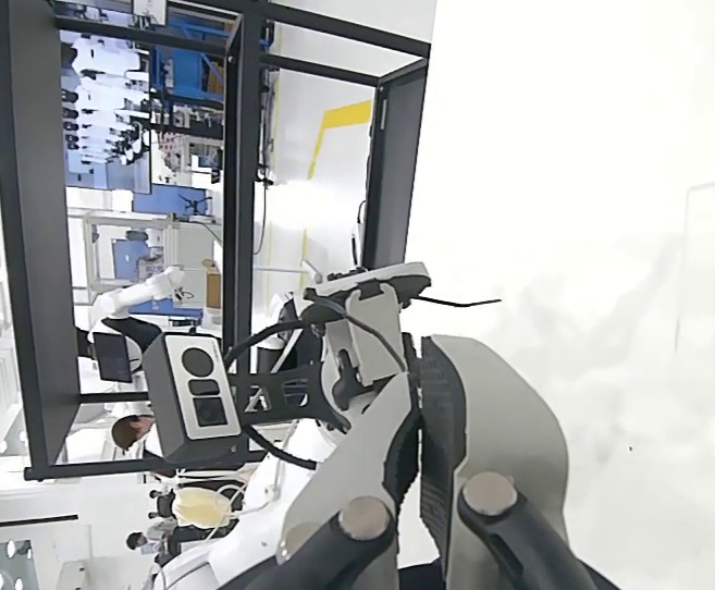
From the viewpoint of this photo, the point at (42, 48) is 965mm away.
From the viewpoint of this photo, the point at (672, 285) is 266mm away.
From the viewpoint of this photo, the point at (406, 151) is 1069mm away.
